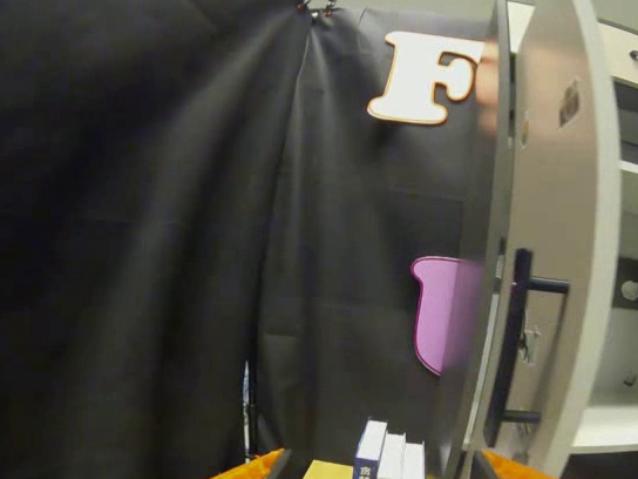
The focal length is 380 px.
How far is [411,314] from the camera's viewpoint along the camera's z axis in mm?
759

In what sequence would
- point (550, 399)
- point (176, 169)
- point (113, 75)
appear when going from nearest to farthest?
point (550, 399)
point (113, 75)
point (176, 169)

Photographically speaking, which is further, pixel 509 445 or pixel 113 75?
pixel 113 75

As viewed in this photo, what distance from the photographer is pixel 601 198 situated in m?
0.154

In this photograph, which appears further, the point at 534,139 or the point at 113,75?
the point at 113,75

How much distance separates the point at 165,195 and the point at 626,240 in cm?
83.7

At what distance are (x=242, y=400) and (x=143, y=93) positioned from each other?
2.186ft

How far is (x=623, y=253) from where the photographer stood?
0.565 meters

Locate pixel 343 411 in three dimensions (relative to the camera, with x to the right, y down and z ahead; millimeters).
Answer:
(43, 439, 766)

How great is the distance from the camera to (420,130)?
0.780m

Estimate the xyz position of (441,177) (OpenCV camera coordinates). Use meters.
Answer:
(0.254, -0.155, 0.762)

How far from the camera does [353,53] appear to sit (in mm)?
833

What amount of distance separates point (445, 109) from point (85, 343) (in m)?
0.824

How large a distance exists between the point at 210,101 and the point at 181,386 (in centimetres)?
53.6

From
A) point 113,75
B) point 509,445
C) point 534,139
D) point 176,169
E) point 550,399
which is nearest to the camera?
point 550,399

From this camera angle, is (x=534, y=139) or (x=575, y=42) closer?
(x=575, y=42)

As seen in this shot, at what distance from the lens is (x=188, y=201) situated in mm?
569

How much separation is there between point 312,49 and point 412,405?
101.1 centimetres

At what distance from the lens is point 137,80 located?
0.449m

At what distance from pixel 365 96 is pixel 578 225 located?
0.739 meters

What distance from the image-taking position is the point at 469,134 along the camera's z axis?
75.0 centimetres

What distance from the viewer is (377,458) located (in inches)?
17.65

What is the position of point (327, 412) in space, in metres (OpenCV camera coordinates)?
(0.007, 0.444, 0.772)
